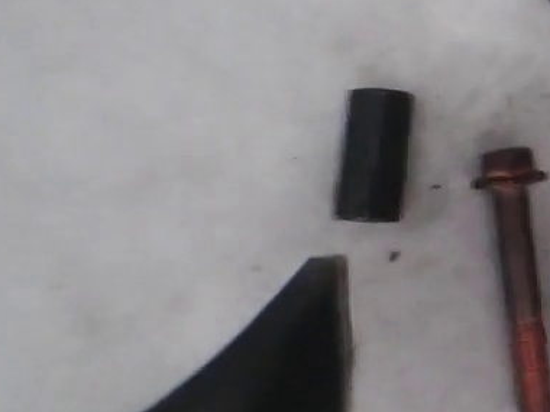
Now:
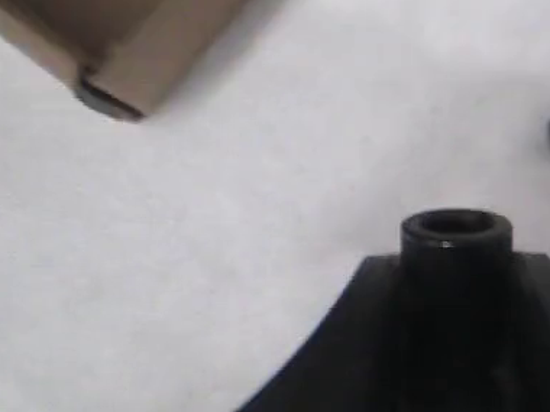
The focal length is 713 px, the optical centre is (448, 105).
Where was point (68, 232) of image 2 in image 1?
[59, 6]
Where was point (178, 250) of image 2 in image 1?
[168, 39]
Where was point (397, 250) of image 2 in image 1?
[385, 67]
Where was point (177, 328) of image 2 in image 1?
[160, 114]
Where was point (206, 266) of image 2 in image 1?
[194, 58]
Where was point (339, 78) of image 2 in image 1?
out of view
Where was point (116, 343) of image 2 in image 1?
[98, 121]
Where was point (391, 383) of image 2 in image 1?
on the gripper
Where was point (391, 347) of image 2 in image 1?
on the gripper
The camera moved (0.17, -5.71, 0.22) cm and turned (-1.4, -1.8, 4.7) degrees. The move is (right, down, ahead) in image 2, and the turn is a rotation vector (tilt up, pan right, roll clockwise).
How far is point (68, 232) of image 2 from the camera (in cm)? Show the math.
Same point in image 1: (59, 6)
Lens distortion: small
Without the rotation = (59, 6) rotated by (1.4, 1.8, -4.7) degrees = (79, 21)
Disparity in y = 21 − 232 = -211 px
Pixels from centre = 21 − 105 = -84 px
Depth = (focal length × move down − pixels from centre × move ahead) ÷ disparity = (713 × (-5.71) − (-84) × 0.22) ÷ (-211) = (-4071.23 − (-18.48)) ÷ (-211) = -4052.75 ÷ (-211) = 19.2 cm
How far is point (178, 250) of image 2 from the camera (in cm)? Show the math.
Same point in image 1: (168, 39)
Lens distortion: small
Without the rotation = (168, 39) rotated by (1.4, 1.8, -4.7) degrees = (188, 44)
Disparity in y = 44 − 250 = -206 px
Pixels from centre = 44 − 105 = -61 px
Depth = (focal length × move down − pixels from centre × move ahead) ÷ disparity = (713 × (-5.71) − (-61) × 0.22) ÷ (-206) = (-4071.23 − (-13.42)) ÷ (-206) = -4057.81 ÷ (-206) = 19.7 cm
